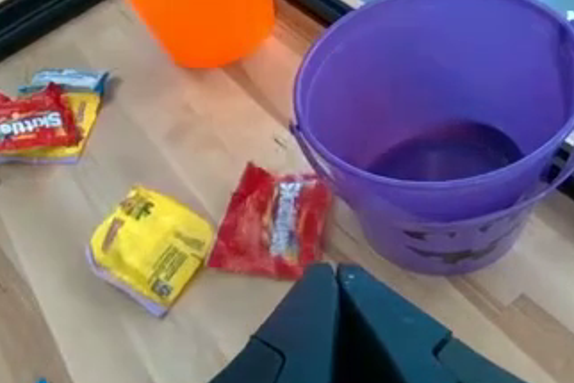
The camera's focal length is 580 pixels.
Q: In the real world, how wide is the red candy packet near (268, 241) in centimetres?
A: 6.8
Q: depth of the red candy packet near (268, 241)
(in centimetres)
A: 38.6
